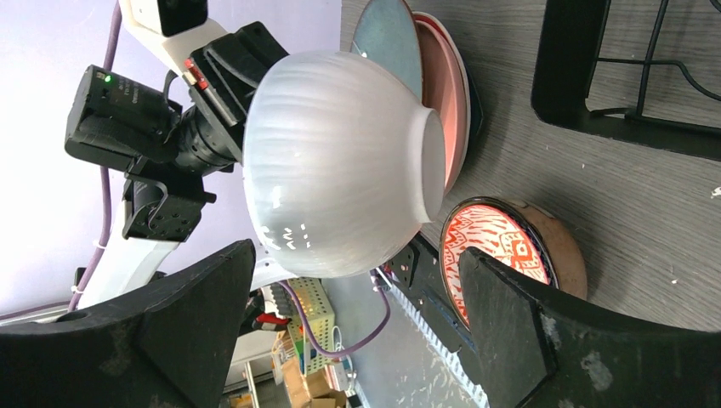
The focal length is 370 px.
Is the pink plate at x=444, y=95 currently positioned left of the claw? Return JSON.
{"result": false}

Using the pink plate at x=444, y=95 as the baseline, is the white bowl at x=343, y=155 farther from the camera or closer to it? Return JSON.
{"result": "closer"}

